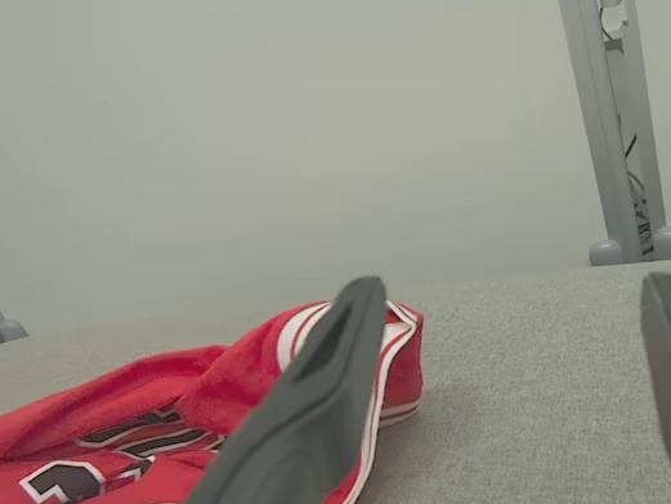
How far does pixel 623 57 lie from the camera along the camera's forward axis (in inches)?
22.79

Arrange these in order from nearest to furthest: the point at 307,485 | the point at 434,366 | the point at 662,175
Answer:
the point at 307,485
the point at 434,366
the point at 662,175

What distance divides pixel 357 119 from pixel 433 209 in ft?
0.44

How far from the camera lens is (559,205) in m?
0.67

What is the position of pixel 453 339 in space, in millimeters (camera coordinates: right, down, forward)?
(69, 52, 372)

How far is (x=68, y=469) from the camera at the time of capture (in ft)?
1.02

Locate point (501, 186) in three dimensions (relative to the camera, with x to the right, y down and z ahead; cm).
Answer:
(18.2, -7.4, 69.2)

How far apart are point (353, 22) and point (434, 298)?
361mm

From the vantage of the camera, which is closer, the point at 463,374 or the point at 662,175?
the point at 463,374

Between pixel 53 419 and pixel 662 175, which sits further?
pixel 662 175

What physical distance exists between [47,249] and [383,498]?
878 mm

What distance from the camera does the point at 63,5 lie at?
817 millimetres

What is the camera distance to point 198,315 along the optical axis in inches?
22.75

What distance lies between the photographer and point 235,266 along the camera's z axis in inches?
35.76

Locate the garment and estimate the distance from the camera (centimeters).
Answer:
[68,484], 30.7 centimeters

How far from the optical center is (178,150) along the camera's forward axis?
2.790ft

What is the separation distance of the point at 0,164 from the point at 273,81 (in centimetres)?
44.8

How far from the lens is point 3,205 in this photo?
1.03m
